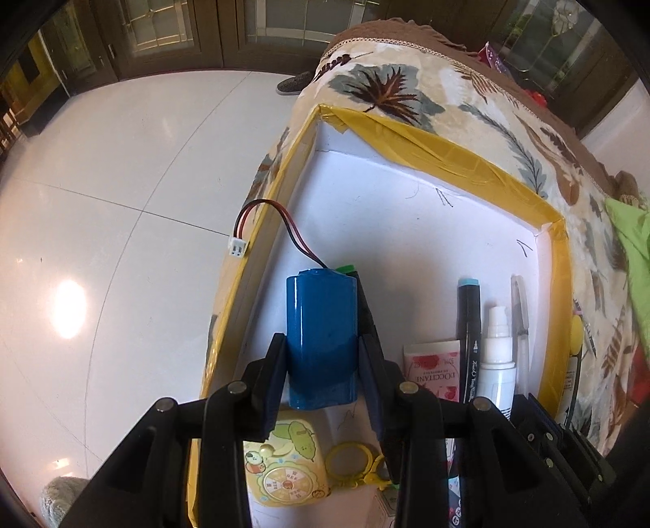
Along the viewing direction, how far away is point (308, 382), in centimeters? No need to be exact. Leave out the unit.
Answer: 11
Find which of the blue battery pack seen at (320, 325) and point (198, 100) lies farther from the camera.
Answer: point (198, 100)
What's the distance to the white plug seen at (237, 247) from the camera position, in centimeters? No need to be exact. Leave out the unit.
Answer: 11
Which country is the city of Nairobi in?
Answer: Nairobi is in Kenya.
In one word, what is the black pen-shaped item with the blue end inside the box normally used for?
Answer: Writing
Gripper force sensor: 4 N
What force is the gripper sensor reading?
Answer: The gripper force sensor is reading 4 N.
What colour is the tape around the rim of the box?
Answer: Yellow
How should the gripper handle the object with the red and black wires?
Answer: Hold it gently but firmly, without crushing it or pulling on its wires.
